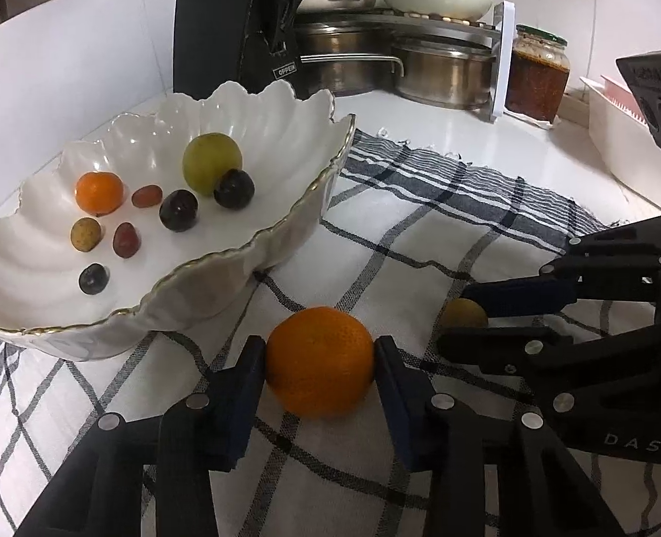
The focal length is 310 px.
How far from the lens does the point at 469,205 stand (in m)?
0.216

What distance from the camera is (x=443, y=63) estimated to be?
1.057 feet

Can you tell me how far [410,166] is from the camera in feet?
0.836

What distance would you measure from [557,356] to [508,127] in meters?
0.376

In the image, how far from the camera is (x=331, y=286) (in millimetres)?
169

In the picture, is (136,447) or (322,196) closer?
(136,447)

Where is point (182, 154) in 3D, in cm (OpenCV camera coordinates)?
(-14.3, -11.1, 26.3)

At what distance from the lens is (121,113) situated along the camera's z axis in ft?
0.947

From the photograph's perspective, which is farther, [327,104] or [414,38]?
[414,38]

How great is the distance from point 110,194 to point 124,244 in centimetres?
7.7

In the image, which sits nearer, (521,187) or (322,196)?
(322,196)

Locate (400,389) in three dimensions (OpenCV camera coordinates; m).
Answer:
(0.021, 0.036, 0.087)

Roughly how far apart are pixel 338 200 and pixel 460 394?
15.7 centimetres

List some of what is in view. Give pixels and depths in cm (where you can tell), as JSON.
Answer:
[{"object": "small yellow-brown fruit", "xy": [464, 314], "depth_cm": 13.2}, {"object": "white scalloped bowl", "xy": [242, 250], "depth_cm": 10.3}, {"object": "white-pink box", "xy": [620, 128]}, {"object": "black knife block", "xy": [242, 17], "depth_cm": 20.7}, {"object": "jar", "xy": [538, 72], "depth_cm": 29.8}, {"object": "large orange", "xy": [320, 360], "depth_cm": 10.5}]

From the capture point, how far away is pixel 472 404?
0.395 ft

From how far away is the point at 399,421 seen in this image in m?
0.080

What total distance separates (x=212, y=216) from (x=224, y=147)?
53mm

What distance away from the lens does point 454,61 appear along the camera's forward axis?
0.317 metres
